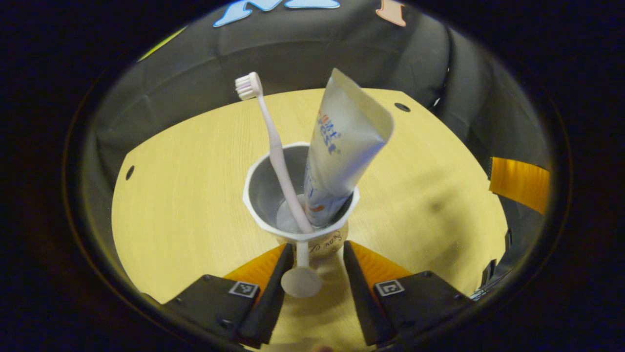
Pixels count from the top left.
In this image, the depth of the surface at (257, 249) is roughly 191 millimeters.
The camera's distance to the surface at (188, 224) comes out to 191 millimeters.
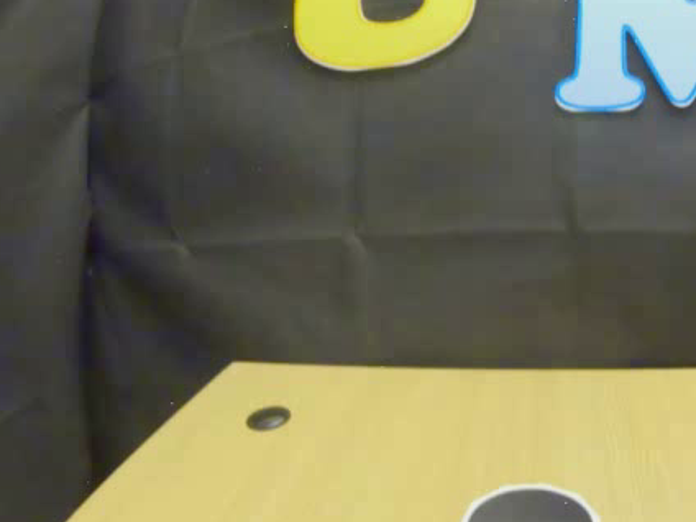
In this image, the depth of the wooden desktop near (650, 450) is roughly 415 millimeters.
The camera's distance to the surface at (524, 442) comes out to 483 millimeters.
